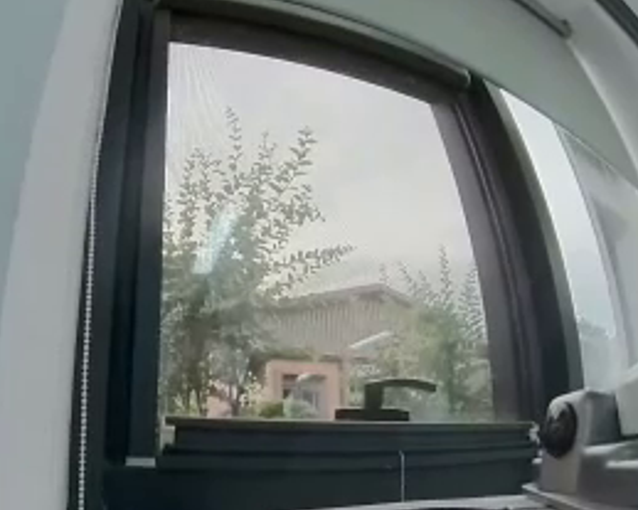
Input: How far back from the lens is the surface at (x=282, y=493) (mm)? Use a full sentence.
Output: The surface at (x=282, y=493) sits 377 mm from the camera.
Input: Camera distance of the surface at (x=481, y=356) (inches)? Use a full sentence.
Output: The z-distance from the camera to the surface at (x=481, y=356) is 27.5 in.
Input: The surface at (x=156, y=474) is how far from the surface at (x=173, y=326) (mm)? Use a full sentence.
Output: The surface at (x=156, y=474) lies at a distance from the surface at (x=173, y=326) of about 184 mm.
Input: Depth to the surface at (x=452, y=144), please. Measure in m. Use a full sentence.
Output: Seen from the camera, the surface at (x=452, y=144) lies at a depth of 0.882 m.
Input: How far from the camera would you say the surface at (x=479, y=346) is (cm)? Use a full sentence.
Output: The camera sees the surface at (x=479, y=346) at a depth of 70.5 cm.
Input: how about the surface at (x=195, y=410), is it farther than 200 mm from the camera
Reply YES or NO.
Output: YES
